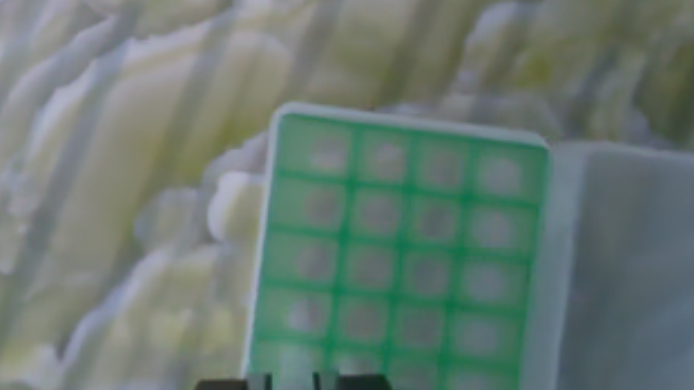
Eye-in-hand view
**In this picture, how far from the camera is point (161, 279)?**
44.8 cm

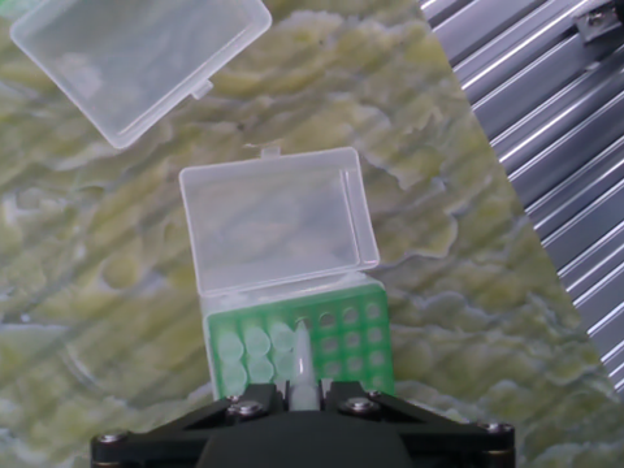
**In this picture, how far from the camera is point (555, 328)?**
61.2 cm

